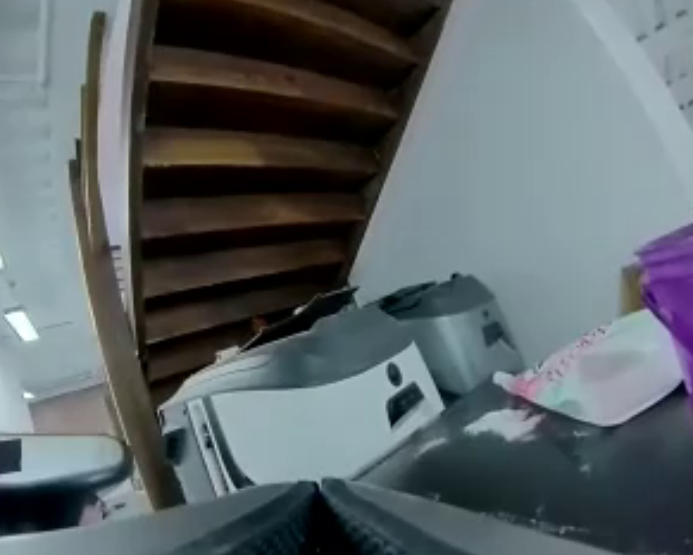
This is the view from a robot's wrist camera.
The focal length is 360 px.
The front-to-back separation from the spot at pixel <389, 20> back to the spot at pixel <382, 146> is 1.2 ft.
For the spot at pixel <615, 170> versus the spot at pixel <482, 141>, the deeper object is the spot at pixel <482, 141>.
The distance between the lens and the spot at pixel <75, 160> is 5.0 ft.
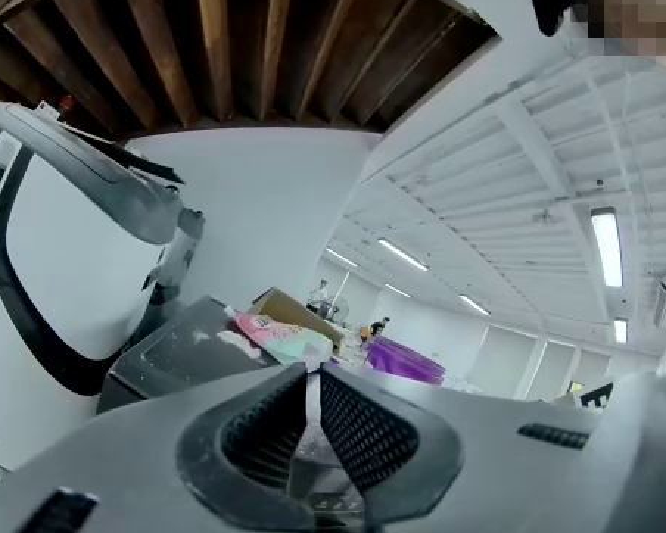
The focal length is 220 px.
The front-to-back separation from the spot at pixel <248, 133> back to the spot at pixel <491, 248> is 4.7 ft.
For the spot at pixel <295, 86> versus the spot at pixel <456, 267>, the deeper object is the spot at pixel <456, 267>.
The distance between the lens and the spot at pixel <208, 376> is 0.9 ft.
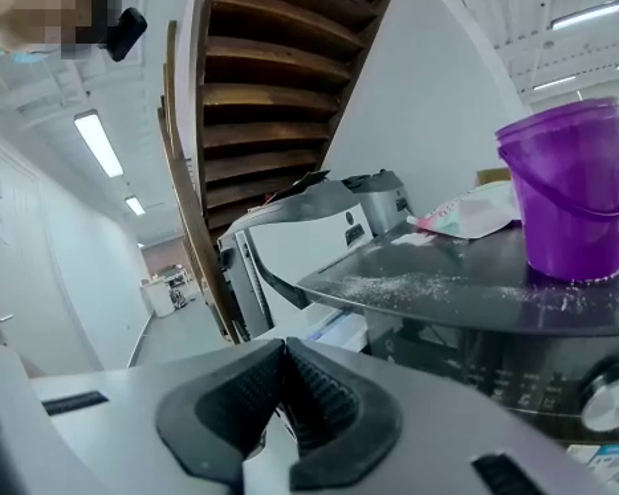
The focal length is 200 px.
The front-to-back separation from the spot at pixel <207, 261> back to the spot at pixel <125, 303> is 2.5 ft.
For the spot at pixel <130, 123> versus the spot at pixel <310, 322>, the deeper object is the spot at pixel <130, 123>.
The distance between the lens and the spot at pixel <175, 290> is 12.2 ft.
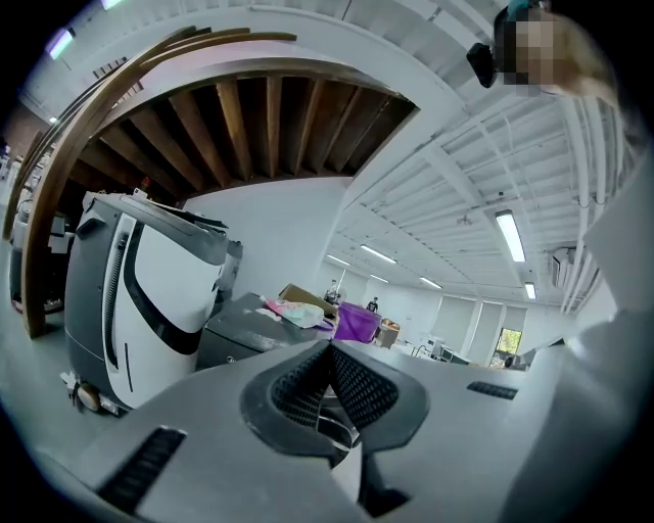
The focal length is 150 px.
For the spot at pixel <408, 293> versus the spot at pixel <271, 245>, the deeper object is the spot at pixel <408, 293>.
The distance between the lens and the spot at pixel <343, 138> is 4.1 ft.
